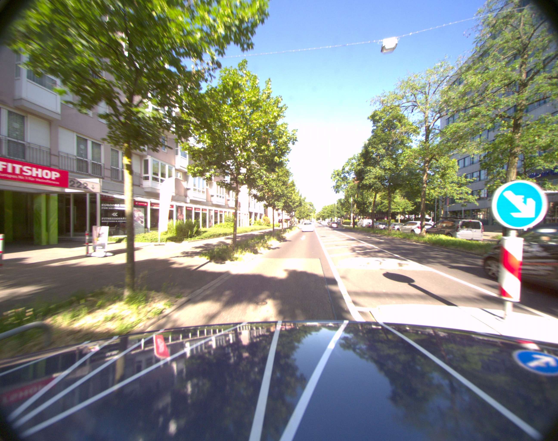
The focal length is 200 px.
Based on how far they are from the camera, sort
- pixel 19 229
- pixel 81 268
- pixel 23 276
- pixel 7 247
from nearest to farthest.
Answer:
pixel 23 276, pixel 81 268, pixel 7 247, pixel 19 229

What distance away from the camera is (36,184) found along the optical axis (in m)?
7.32

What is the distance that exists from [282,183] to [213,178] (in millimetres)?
9532

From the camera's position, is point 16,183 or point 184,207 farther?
point 184,207

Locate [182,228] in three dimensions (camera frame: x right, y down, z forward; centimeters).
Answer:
(-616, 38, 1232)

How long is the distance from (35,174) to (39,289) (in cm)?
577

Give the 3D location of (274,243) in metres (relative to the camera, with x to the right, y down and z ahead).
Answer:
(-0.41, 1.47, 14.08)

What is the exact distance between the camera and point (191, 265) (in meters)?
6.91

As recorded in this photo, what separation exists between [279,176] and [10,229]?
1692 centimetres

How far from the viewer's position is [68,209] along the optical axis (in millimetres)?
13561

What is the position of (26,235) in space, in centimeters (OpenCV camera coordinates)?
(-1820, 94, 1405)

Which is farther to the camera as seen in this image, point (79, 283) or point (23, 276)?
point (23, 276)

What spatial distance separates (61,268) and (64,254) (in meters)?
3.19

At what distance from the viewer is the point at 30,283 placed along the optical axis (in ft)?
15.5

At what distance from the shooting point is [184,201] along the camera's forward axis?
67.2 ft

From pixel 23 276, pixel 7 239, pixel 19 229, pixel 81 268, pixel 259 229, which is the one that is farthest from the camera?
pixel 259 229

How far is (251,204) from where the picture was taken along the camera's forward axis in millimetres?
38680

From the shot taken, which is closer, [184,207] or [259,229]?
[184,207]

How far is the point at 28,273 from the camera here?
5.46 m

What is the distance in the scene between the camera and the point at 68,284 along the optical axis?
15.5 ft

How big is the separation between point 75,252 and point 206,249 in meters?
5.50

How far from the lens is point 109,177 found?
13.0 m

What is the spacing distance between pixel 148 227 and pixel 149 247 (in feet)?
14.0
